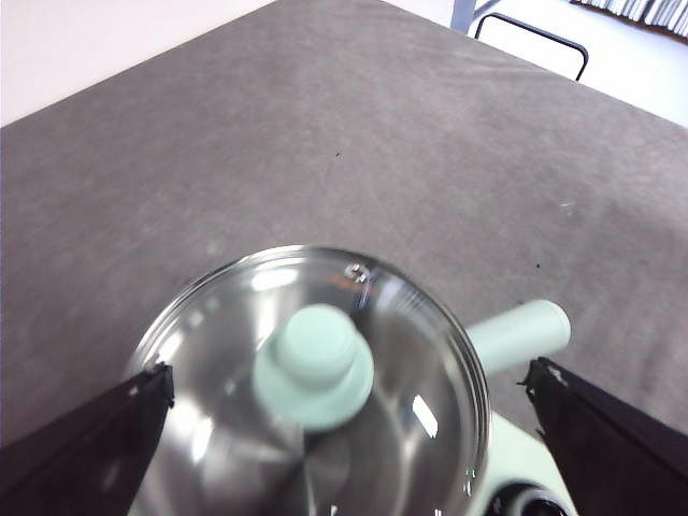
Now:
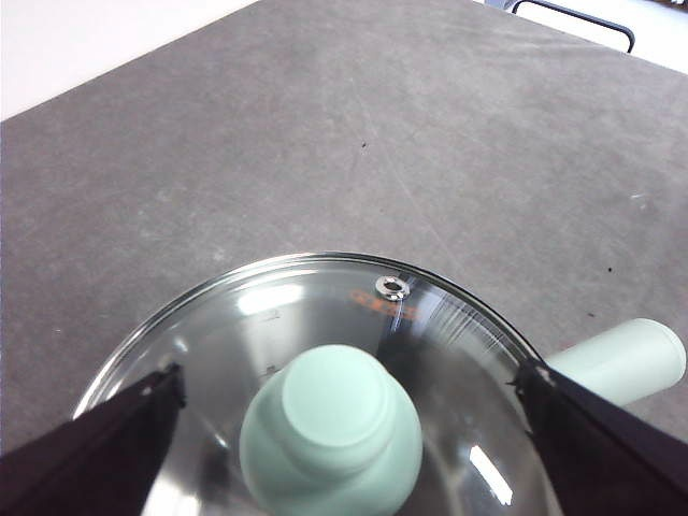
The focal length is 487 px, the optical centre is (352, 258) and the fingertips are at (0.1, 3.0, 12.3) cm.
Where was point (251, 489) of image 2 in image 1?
[261, 401]
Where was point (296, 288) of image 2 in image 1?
[287, 274]
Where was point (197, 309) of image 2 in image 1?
[212, 289]
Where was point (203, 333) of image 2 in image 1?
[217, 307]
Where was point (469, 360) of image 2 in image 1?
[413, 329]
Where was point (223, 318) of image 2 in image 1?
[232, 296]
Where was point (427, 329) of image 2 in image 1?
[382, 302]
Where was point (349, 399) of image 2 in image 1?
[328, 336]
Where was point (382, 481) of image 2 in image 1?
[347, 391]
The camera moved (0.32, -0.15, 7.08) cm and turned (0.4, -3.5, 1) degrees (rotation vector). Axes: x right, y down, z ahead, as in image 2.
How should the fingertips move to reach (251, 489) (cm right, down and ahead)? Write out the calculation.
In image 1: (261, 401)
Lens distortion: small
With the camera's turn undone = (261, 401) rotated by (-0.4, 3.5, -1) degrees = (294, 405)
Parallax in y = 405 - 489 = -84 px
Pixels from centre = 405 - 258 = 147 px
Depth = (focal length * move down - pixels from centre * move ahead) / parallax = (487 * (-0.15) - 147 * 7.08) / (-84) = (-73.05 - 1040.76) / (-84) = -1113.81 / (-84) = 13.3 cm
Right of the camera = (x - centre x) * depth / focal length = (251 - 352) * 13.3 / 487 = -2.8 cm
Down from the camera = (y - centre y) * depth / focal length = (489 - 258) * 13.3 / 487 = 6.3 cm
Offset = (right, down, depth) - fingertips = (-2.8, 6.3, 13.3) - (0.1, 3.0, 12.3) = (-2.9, 3.3, 1.0) cm
If I closed now, would that point be between the fingertips? no
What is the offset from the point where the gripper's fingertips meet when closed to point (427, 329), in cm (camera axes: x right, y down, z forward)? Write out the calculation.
In image 1: (382, 302)
Lens distortion: small
With the camera's turn undone = (382, 302) rotated by (-0.4, 3.5, -1) degrees = (413, 305)
Parallax in y = 305 - 329 = -24 px
Pixels from centre = 305 - 258 = 47 px
Depth = (focal length * move down - pixels from centre * move ahead) / parallax = (487 * (-0.15) - 47 * 7.08) / (-24) = (-73.05 - 332.76) / (-24) = -405.81 / (-24) = 16.9 cm
Right of the camera = (x - centre x) * depth / focal length = (427 - 352) * 16.9 / 487 = 2.6 cm
Down from the camera = (y - centre y) * depth / focal length = (329 - 258) * 16.9 / 487 = 2.5 cm
Offset = (right, down, depth) - fingertips = (2.6, 2.5, 16.9) - (0.1, 3.0, 12.3) = (2.5, -0.5, 4.6) cm
If I closed now, would that point be between the fingertips? no
